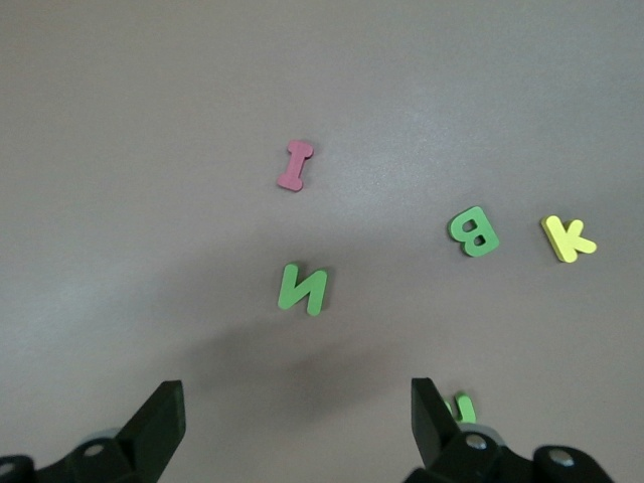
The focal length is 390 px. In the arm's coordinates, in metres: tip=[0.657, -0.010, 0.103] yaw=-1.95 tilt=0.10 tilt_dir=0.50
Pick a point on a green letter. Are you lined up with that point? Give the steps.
Green letter: pixel (314, 286)
Spot straight below the gripper: (318, 320)
Offset right in the picture ~ -0.002 m
Offset up in the picture ~ 0.026 m
Picture right, in the arm's axes = (cos(yaw), sin(yaw)) = (cos(-1.95), sin(-1.95)) = (-0.370, -0.929)
Picture up, in the arm's axes = (-sin(yaw), cos(yaw)) = (0.929, -0.370)
Move = offset right * picture right + offset up * picture up = -0.002 * (-0.370, -0.929) + 0.026 * (0.929, -0.370) = (0.025, -0.008) m
Target = tip + move = (0.657, -0.010) + (0.025, -0.008) = (0.682, -0.018) m
Length of the move = sqrt(0.025**2 + (-0.008)**2) = 0.026 m
Lined up (within 0.02 m)? 0.026 >= 0.02, so no
